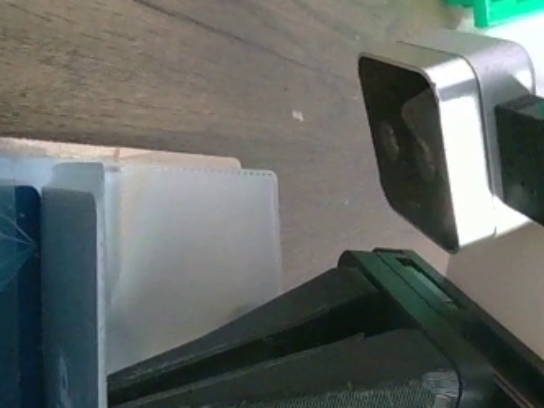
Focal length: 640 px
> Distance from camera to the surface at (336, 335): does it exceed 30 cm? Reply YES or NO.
NO
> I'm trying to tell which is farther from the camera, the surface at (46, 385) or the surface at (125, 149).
surface at (125, 149)
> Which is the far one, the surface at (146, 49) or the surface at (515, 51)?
surface at (146, 49)
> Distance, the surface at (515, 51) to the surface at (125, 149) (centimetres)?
9.6
